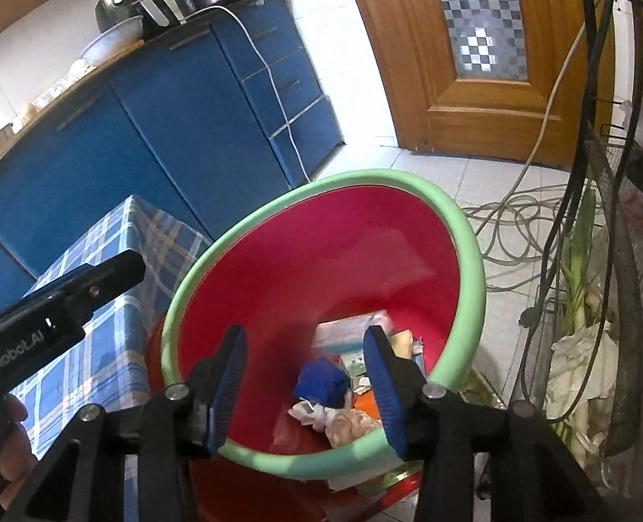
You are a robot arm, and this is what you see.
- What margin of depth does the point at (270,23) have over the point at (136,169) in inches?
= 7.1
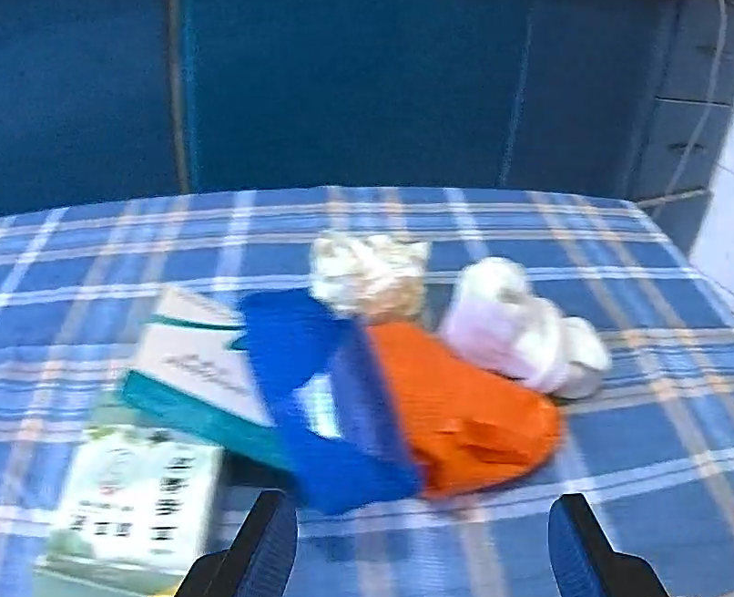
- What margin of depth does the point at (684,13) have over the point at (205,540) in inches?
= 26.2
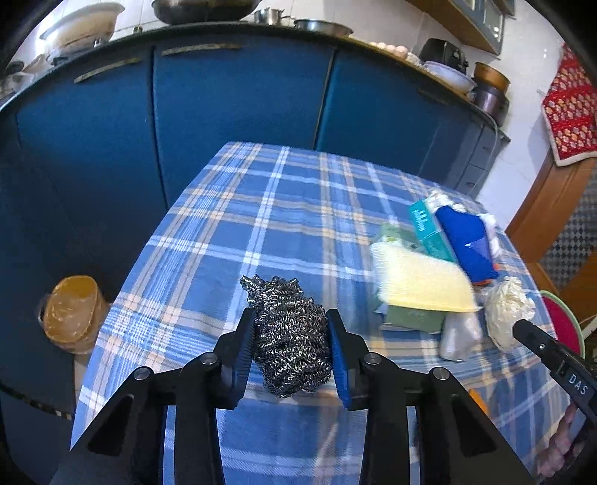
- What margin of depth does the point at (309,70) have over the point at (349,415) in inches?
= 10.6
